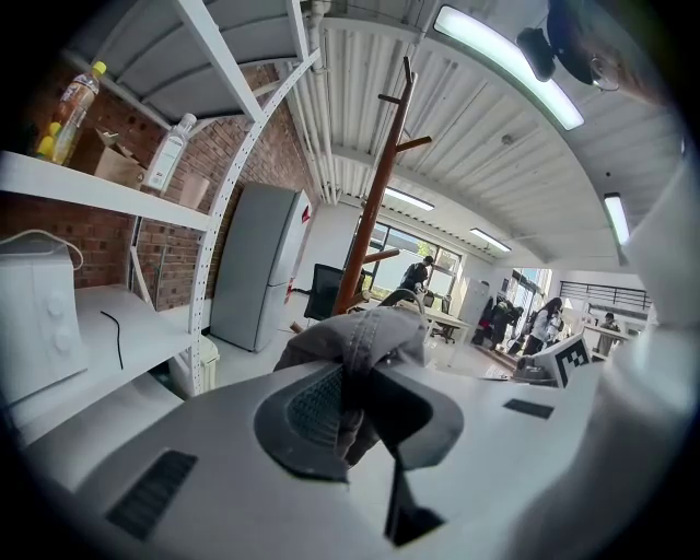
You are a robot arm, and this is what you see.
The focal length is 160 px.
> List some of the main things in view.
shelves, bottles, fridge, wooden stand, grey fabric item, people
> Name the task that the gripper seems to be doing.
handling a grey fabric item
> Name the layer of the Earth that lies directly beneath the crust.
the mantle
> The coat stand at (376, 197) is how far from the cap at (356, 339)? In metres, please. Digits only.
0.31
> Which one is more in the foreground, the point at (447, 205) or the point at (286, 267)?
point at (286, 267)
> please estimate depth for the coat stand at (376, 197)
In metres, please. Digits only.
0.32
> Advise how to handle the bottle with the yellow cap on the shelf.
Grip it gently around the body and keep it upright while lifting it clear of the shelf.
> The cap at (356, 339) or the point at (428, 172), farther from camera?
point at (428, 172)
